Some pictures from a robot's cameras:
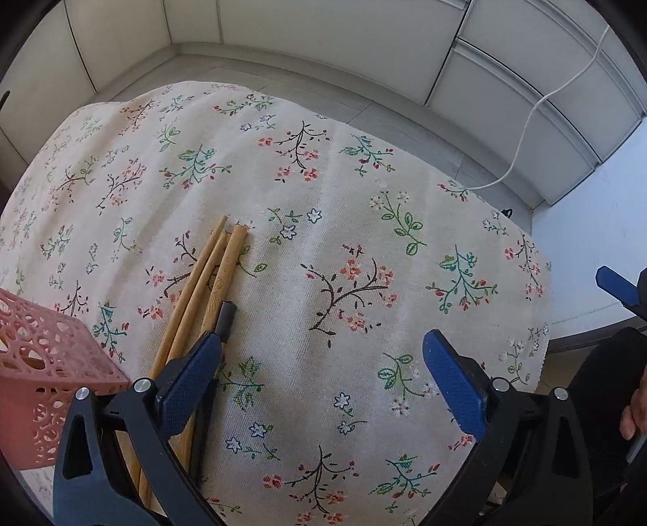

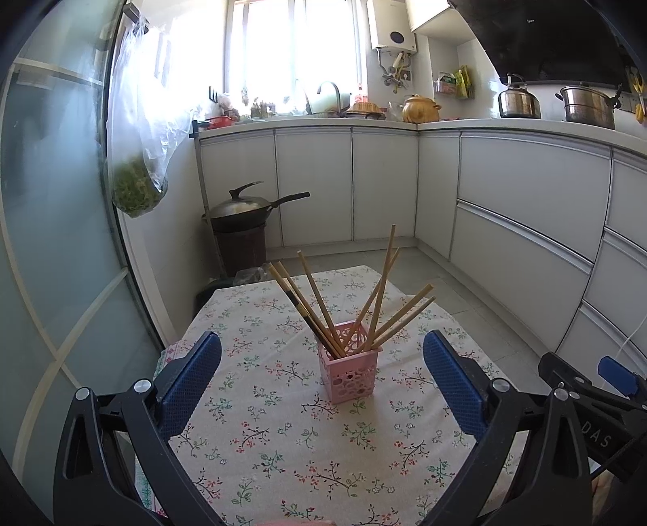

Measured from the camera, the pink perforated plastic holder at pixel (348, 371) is 30.7 cm away.
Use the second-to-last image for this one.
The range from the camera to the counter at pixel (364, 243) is 14.4 cm.
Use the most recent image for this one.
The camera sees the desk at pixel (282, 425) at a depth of 30.0 cm.
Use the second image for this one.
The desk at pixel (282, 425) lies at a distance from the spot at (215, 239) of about 92.5 cm.
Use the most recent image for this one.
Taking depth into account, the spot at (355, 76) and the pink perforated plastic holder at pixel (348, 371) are 204.3 cm apart.
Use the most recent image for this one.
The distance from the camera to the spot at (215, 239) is 104.6 cm.
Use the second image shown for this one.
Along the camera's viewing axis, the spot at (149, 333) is 42.9 cm out.
